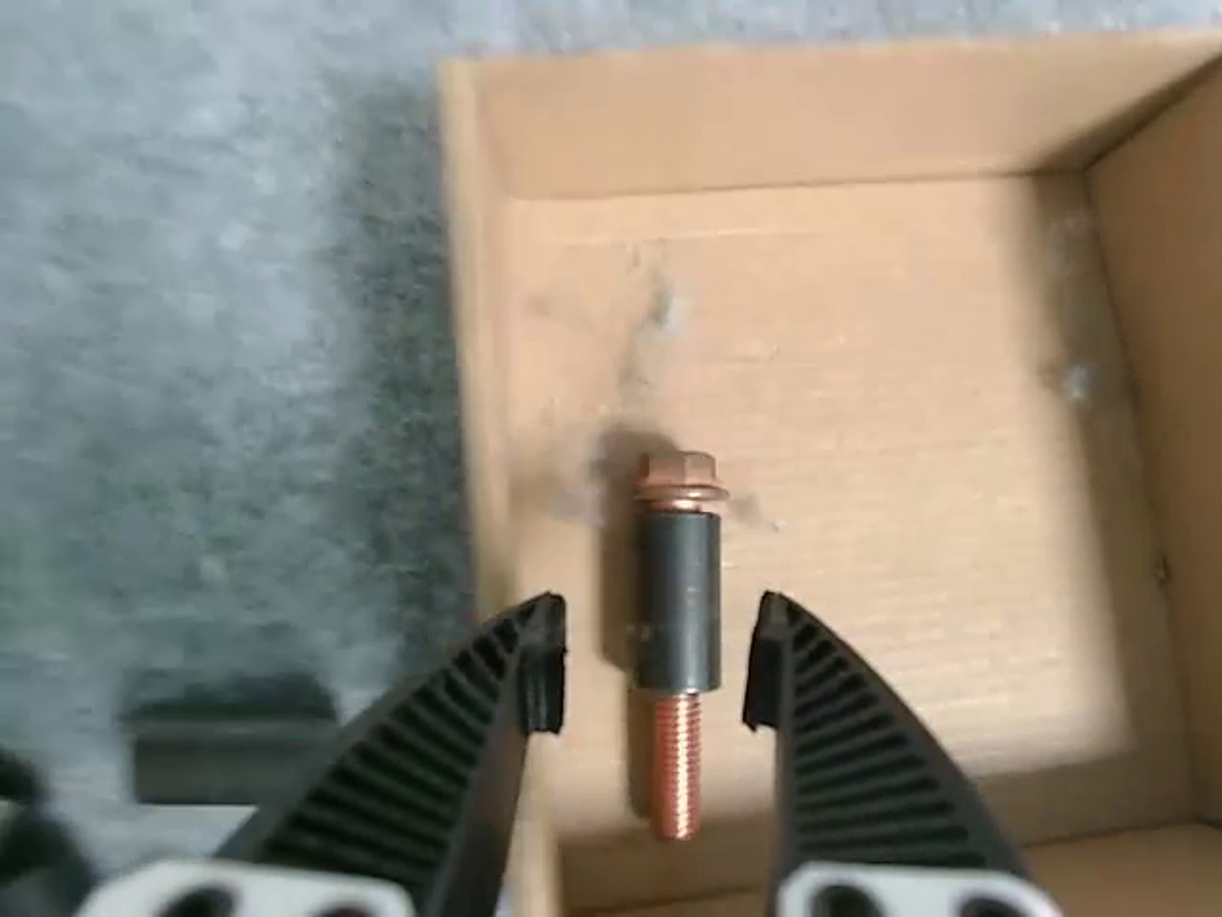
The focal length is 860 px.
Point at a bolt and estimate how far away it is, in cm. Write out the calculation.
Pixel: (680, 491)
Edges: (681, 453), (681, 839)
Size in pixels = 839 − 453 = 386 px
True size ≈ 7.5 cm
Depth = focal length × true size / size in pixels = 860 × 7.5 / 386 = 16.7 cm
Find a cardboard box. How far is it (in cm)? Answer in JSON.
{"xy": [905, 277], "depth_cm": 19.7}
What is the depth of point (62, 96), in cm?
18.2
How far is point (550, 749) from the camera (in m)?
0.174
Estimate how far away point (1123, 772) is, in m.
0.186
